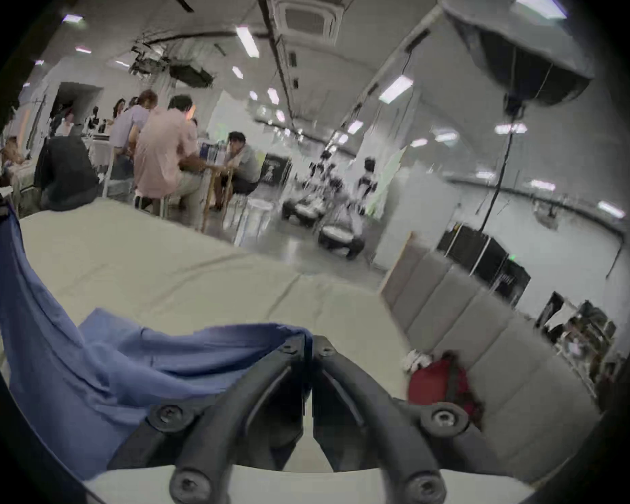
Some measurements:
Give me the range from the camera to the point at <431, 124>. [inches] Looks like 193.6 in.
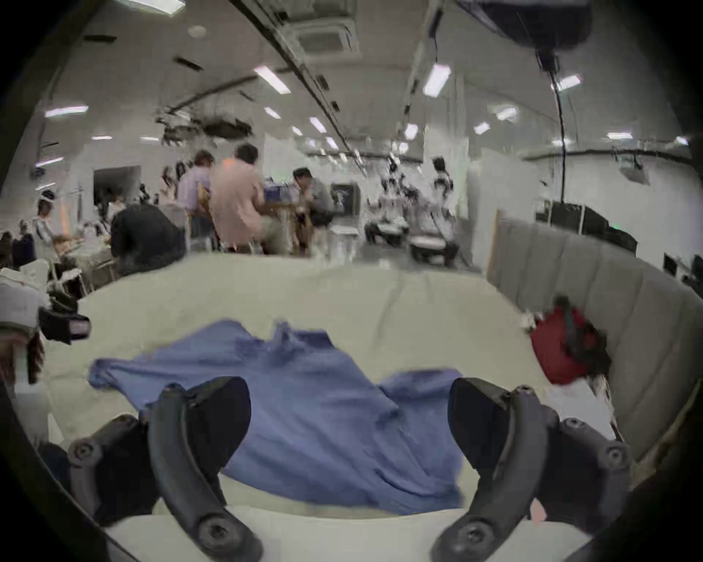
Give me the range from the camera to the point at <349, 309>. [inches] Looks like 24.7 in.
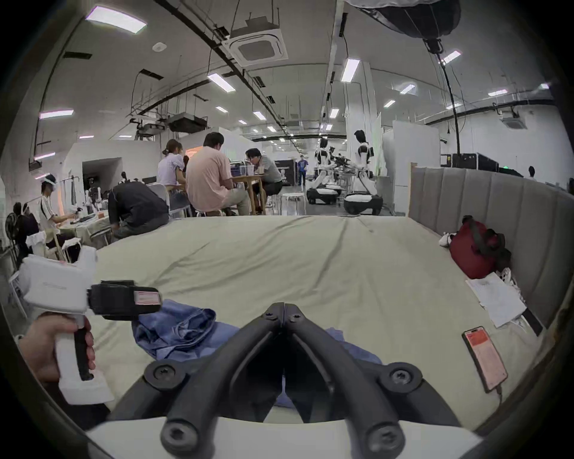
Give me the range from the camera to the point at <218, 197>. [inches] Looks like 60.8 in.
